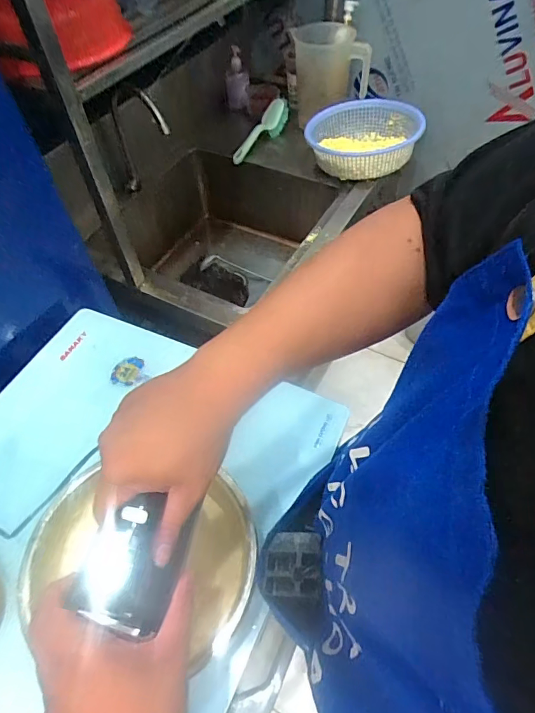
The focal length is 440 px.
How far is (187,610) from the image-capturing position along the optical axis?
35.2 centimetres

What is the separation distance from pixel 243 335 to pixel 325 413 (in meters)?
0.362

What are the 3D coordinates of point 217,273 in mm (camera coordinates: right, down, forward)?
(-148, -246, 1301)

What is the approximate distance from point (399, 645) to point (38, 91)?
32.35 inches

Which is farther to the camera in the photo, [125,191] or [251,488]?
[125,191]

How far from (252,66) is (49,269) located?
979 mm

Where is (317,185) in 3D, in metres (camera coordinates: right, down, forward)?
(0.129, -0.441, 1.133)

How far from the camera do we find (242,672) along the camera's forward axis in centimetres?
51.0

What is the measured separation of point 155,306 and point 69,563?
0.566 m

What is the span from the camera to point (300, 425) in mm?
658

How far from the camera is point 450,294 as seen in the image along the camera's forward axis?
0.802 ft

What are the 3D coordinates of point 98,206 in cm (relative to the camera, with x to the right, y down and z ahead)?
(-32.5, -29.0, 84.6)

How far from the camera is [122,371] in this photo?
0.740 metres

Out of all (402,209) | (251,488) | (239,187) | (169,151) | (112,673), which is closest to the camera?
(112,673)

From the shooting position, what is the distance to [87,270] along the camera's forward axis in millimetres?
895

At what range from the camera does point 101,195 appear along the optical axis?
836mm

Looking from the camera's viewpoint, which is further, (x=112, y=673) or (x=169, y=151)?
(x=169, y=151)

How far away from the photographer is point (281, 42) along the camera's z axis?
1.423m

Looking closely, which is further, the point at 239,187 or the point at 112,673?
the point at 239,187

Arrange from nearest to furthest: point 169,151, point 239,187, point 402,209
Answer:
point 402,209 < point 169,151 < point 239,187

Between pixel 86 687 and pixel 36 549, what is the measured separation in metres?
0.230

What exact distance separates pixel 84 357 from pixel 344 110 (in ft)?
3.023

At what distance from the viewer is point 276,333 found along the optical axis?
34.9cm
